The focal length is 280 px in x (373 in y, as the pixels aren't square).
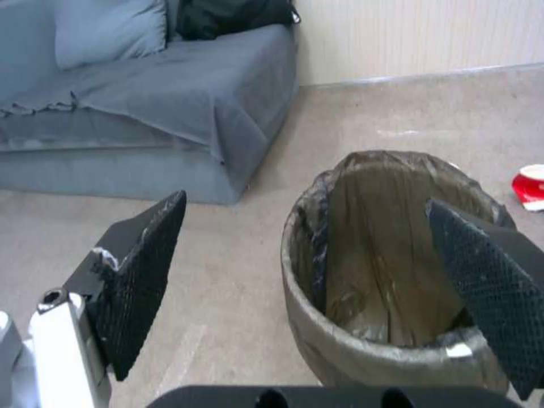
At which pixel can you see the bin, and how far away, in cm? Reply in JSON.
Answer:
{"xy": [340, 351], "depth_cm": 25.6}

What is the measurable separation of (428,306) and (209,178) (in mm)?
620

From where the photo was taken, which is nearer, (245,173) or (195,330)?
(195,330)

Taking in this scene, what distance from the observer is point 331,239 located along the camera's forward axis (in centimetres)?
42.1

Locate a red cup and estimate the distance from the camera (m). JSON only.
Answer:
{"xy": [529, 187], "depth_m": 0.598}

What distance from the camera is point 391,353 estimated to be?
0.23 m

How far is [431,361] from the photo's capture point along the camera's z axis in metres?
0.22

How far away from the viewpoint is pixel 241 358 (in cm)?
53.5

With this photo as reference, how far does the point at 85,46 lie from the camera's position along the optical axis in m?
1.22

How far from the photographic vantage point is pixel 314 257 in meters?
0.39

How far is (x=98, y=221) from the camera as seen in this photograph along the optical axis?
37.87 inches

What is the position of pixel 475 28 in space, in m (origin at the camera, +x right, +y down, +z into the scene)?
(0.790, -0.526, 1.067)

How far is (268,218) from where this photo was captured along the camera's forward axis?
0.79m

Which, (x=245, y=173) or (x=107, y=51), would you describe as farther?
(x=107, y=51)

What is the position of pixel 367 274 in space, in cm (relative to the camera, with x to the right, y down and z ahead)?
(16.8, 8.6, 48.6)

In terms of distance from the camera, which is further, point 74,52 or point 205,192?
point 74,52

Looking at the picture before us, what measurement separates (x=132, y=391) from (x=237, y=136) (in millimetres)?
488

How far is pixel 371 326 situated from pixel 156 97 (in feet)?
2.19

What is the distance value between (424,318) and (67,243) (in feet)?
3.40
